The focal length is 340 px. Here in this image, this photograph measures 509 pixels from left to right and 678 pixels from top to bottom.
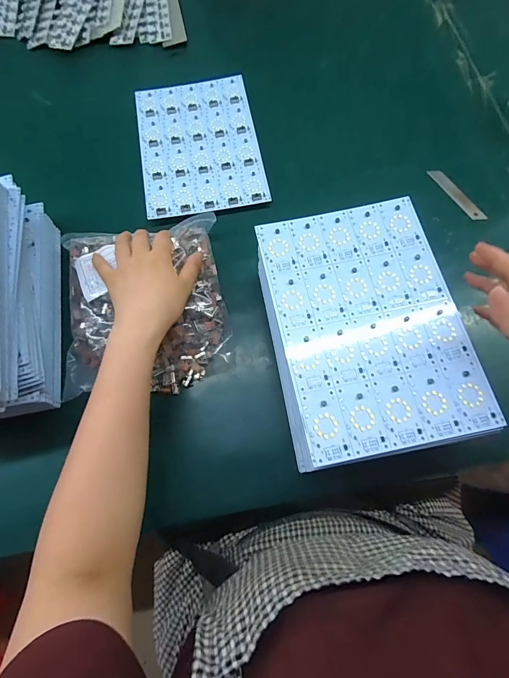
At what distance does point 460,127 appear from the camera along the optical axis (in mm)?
490

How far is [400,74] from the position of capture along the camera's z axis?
0.532 meters

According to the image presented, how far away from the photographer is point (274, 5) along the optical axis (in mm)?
596

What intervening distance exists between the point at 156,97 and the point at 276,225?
33.7 cm

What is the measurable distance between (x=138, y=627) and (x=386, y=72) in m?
0.849

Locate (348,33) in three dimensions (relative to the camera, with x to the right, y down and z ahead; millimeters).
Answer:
(156, -510, 571)

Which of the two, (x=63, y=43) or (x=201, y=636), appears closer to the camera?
(x=201, y=636)

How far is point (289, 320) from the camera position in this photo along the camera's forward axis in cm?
32.1

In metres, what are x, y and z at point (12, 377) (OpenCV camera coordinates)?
(-0.220, 0.035, 0.311)

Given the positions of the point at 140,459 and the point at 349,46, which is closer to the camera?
the point at 140,459

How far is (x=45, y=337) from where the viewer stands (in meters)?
0.377

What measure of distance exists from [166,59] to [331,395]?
1.987 feet

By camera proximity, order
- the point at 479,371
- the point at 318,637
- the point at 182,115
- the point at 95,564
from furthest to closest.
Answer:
the point at 182,115
the point at 479,371
the point at 95,564
the point at 318,637

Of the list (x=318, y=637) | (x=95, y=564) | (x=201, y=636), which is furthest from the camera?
(x=95, y=564)

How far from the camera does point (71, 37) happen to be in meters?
0.550

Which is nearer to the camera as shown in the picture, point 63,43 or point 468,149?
point 468,149

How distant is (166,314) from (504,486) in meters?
0.915

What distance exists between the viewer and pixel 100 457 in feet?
0.932

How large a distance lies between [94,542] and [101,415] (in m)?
0.096

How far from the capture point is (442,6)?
574mm

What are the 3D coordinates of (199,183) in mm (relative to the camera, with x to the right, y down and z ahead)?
(-75, -211, 466)

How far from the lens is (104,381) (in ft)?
0.991

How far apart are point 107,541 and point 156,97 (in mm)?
577
